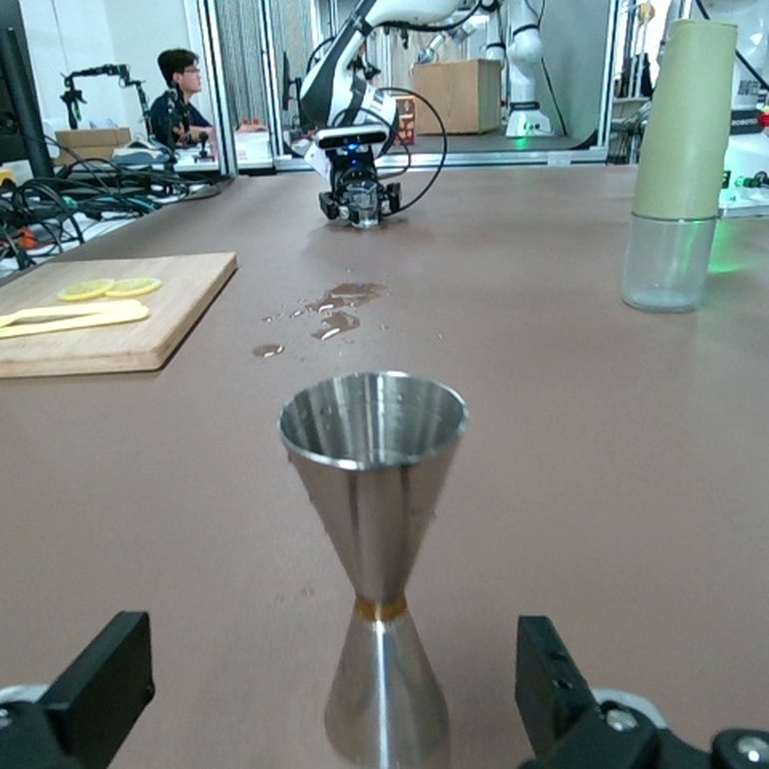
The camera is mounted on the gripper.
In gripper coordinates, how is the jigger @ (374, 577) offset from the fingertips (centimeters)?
right by 1.0cm, up by 1.2cm, forward by 0.3cm

